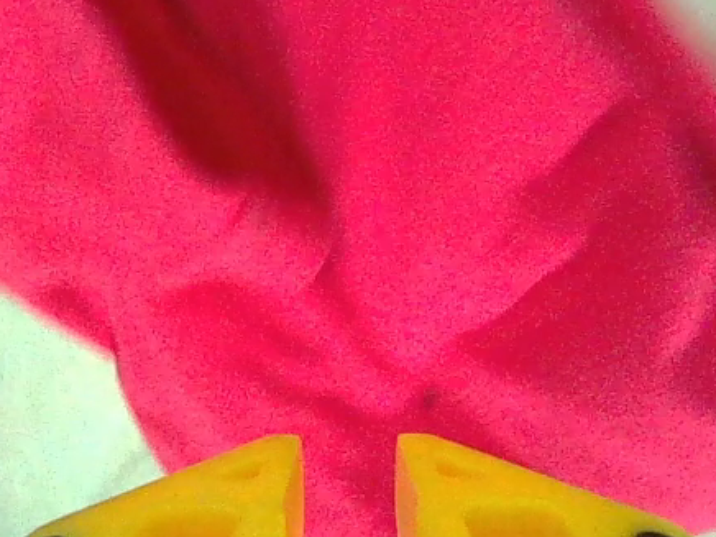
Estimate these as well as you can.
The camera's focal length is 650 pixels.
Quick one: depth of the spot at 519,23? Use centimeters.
13.1 cm from the camera.

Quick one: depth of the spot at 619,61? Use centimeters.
13.1 cm from the camera.

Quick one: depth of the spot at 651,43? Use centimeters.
13.0 cm from the camera.

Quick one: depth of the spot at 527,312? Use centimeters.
15.1 cm from the camera.

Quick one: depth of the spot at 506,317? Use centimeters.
15.4 cm from the camera.

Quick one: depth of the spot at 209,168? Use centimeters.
12.6 cm from the camera.

